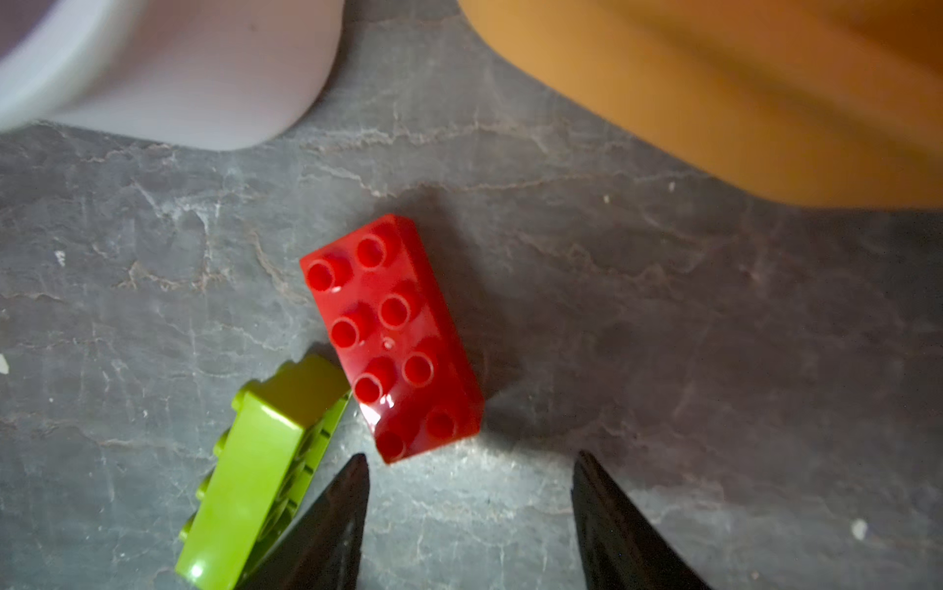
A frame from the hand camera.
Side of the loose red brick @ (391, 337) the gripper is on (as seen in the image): right
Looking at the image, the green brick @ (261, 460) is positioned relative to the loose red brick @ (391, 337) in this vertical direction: down.
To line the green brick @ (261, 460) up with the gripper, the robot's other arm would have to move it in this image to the right.
